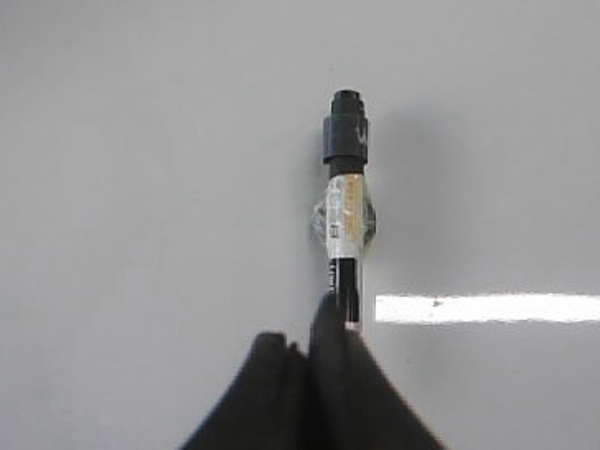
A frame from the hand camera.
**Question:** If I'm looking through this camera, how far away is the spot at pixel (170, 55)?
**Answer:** Close to 40.5 centimetres.

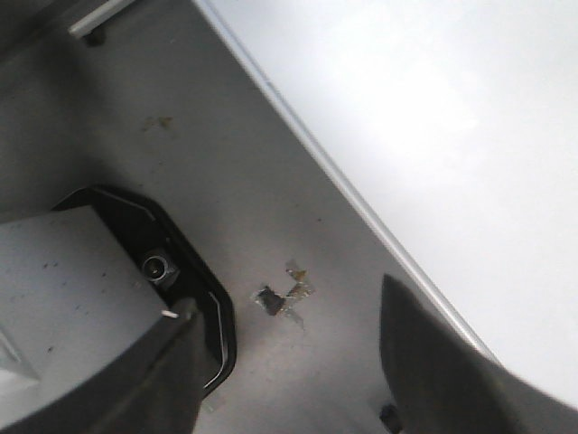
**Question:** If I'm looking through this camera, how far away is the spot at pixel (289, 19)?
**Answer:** Close to 40.3 centimetres.

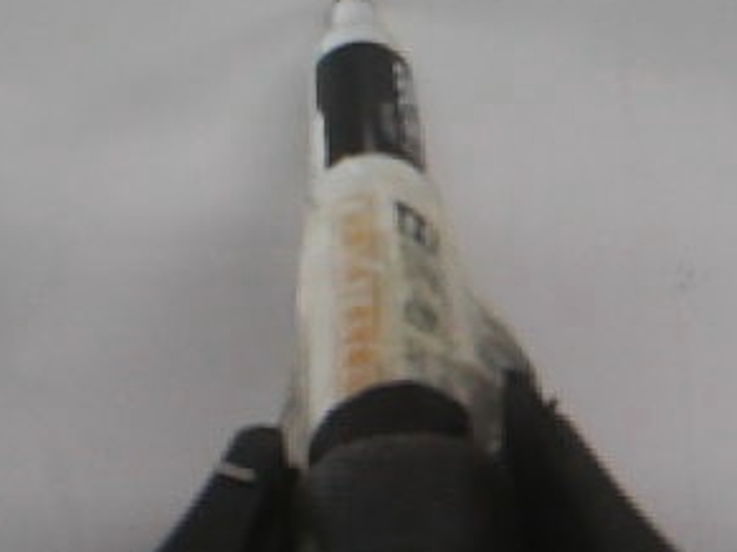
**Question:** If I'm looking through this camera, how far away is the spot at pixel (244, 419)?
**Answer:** Close to 23.9 centimetres.

